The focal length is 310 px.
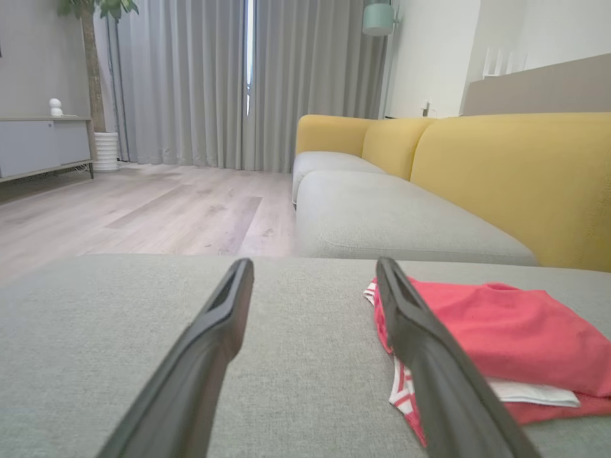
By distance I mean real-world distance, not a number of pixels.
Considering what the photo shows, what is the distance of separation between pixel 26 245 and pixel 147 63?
2815 mm

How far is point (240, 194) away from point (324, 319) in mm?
2259

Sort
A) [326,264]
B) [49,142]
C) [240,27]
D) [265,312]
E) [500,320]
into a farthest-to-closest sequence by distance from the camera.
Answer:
[240,27]
[49,142]
[326,264]
[265,312]
[500,320]

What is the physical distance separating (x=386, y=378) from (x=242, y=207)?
6.547 ft

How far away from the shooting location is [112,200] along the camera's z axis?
207.3cm

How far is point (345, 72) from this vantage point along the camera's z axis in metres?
3.501

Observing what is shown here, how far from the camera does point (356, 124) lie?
2788mm

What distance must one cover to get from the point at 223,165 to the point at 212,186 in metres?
1.096

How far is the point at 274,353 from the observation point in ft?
0.885

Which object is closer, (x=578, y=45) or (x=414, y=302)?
(x=414, y=302)

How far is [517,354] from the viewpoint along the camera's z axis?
0.739 feet

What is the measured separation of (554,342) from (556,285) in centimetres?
26.2

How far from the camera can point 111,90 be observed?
135.91 inches

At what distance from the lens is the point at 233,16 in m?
3.307

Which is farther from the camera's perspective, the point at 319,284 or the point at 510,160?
the point at 510,160

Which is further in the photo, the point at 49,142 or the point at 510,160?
the point at 49,142

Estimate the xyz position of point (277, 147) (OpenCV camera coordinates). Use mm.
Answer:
(-331, -952, 3705)

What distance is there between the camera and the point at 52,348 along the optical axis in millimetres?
266

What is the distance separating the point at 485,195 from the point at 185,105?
342.8 cm

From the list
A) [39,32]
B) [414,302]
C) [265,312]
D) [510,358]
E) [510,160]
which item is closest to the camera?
[414,302]

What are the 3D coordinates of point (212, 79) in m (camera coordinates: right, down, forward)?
(-1.013, -1.643, 3.474)

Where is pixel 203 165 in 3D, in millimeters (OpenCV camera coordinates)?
(-1206, -748, 3735)

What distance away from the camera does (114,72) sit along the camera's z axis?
3405 mm
